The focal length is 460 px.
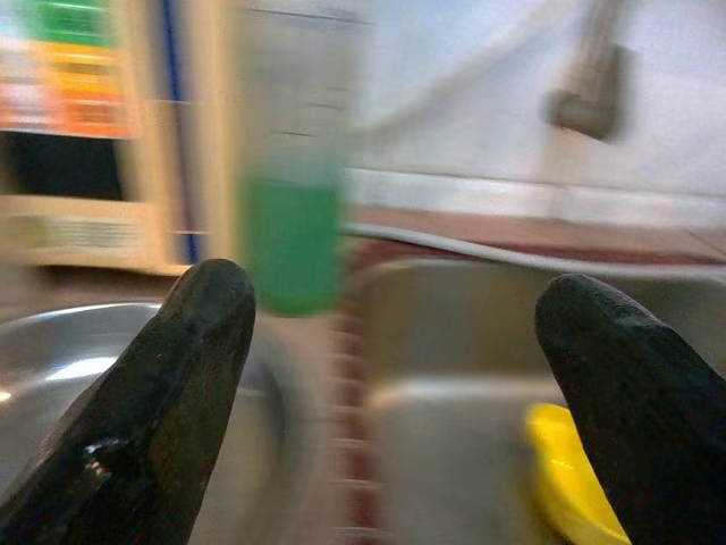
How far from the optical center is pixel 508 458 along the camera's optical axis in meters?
0.402

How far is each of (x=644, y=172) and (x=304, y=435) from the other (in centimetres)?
44.6

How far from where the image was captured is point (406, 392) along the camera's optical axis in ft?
1.420

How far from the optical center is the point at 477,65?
39.5cm

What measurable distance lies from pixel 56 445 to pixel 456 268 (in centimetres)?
35.7

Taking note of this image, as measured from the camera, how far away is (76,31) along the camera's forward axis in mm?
197

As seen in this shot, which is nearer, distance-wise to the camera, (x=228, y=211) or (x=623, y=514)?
(x=623, y=514)

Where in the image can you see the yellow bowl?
(566, 487)

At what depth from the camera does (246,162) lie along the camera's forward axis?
23.8cm

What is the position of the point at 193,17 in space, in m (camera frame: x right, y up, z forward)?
(-0.076, 0.113, 0.200)

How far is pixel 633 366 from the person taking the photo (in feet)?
0.232

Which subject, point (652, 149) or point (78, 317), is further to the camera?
point (652, 149)

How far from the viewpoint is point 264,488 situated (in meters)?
0.177

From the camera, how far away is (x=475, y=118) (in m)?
0.419

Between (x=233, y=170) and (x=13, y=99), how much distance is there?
0.101m

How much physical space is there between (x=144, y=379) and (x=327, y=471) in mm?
145

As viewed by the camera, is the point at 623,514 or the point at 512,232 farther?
the point at 512,232

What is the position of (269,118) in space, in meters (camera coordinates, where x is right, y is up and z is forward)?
(-0.047, 0.075, 0.222)
